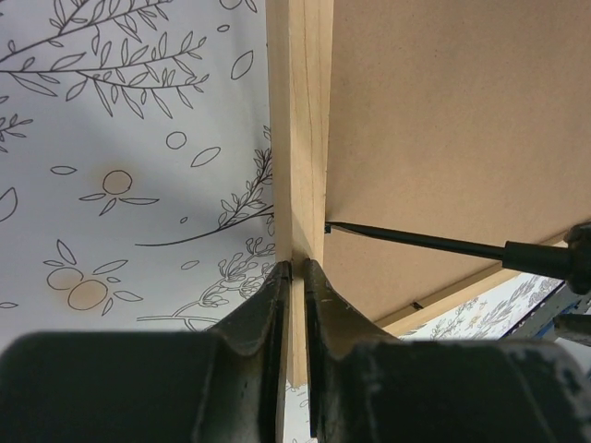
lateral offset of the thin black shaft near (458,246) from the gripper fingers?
right by 54 mm
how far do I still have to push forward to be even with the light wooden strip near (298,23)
32 mm
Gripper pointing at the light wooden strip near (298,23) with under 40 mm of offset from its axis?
nope
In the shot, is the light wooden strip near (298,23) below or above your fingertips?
above
